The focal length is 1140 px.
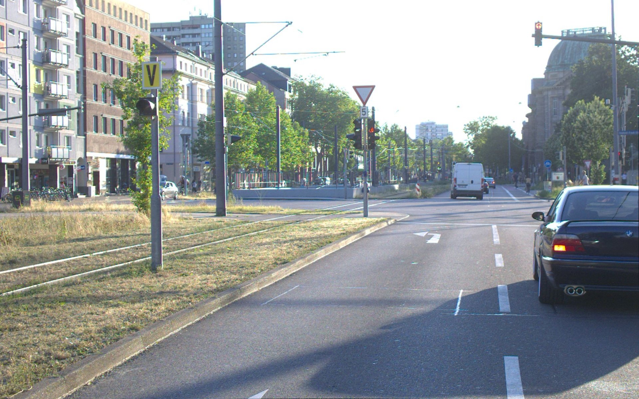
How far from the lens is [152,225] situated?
109 ft

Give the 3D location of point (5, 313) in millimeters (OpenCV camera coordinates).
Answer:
(-3288, 1233, 12034)

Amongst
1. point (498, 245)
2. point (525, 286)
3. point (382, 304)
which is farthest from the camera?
point (498, 245)

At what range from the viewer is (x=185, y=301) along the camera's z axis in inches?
502

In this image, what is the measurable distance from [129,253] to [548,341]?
505 inches

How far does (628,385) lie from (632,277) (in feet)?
12.1

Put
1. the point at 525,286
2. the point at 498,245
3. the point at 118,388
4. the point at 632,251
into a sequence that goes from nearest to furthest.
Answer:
the point at 118,388, the point at 632,251, the point at 525,286, the point at 498,245

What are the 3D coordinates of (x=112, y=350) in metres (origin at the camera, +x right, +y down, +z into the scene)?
(-1.63, 1.22, 9.07)

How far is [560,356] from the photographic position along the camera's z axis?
970 centimetres

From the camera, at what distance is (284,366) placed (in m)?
9.07

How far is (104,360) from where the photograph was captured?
854cm

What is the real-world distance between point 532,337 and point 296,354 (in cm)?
254

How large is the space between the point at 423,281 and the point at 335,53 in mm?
25197

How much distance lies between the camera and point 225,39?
135 ft

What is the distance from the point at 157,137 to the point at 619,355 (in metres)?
27.3

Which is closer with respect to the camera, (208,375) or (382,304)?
(208,375)

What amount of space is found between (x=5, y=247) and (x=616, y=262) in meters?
15.2

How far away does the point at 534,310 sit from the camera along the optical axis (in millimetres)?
13032

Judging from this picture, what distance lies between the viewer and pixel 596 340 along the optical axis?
10.8 m

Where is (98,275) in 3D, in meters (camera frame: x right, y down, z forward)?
(-3.27, 1.19, 17.04)

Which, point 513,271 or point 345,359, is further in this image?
point 513,271

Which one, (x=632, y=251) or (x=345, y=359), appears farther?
(x=632, y=251)

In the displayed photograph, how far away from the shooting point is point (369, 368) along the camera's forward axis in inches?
354
